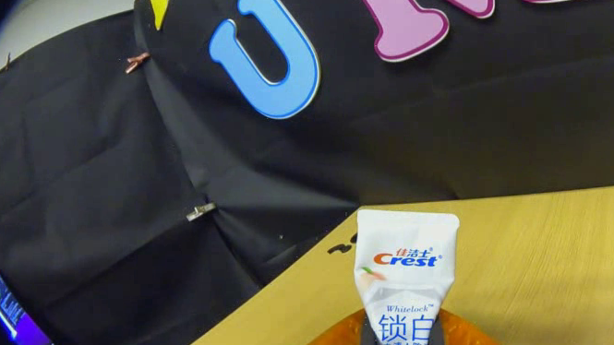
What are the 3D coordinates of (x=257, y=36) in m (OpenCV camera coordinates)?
(-0.115, -0.299, 0.528)

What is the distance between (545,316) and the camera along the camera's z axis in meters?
0.19

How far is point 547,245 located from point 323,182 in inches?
21.03

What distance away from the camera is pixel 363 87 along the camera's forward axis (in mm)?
448

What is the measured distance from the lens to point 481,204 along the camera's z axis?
0.45 metres

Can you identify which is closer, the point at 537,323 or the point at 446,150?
the point at 537,323

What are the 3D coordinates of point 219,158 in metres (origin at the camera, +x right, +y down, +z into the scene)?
(-0.289, -0.053, 0.941)

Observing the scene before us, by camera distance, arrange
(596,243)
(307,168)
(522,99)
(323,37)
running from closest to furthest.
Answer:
(596,243) → (522,99) → (323,37) → (307,168)

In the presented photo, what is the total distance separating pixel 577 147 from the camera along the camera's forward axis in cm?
26.4

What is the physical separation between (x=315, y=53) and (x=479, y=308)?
484mm

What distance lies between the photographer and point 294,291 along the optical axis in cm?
58.0

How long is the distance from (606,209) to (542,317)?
0.20 meters

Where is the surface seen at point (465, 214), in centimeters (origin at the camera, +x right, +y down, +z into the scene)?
(27.3, 8.4, 45.7)

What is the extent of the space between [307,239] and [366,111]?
54.8 cm

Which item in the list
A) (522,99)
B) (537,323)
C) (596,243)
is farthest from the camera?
(522,99)

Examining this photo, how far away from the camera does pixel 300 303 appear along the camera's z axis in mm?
523

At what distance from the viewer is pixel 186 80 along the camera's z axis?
837mm

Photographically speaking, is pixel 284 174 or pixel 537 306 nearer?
pixel 537 306

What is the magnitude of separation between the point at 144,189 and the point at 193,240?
0.27 m

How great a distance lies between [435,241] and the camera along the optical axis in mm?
117

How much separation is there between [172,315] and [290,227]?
0.63m

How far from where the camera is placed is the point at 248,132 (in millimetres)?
770

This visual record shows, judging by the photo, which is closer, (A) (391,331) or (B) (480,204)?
(A) (391,331)
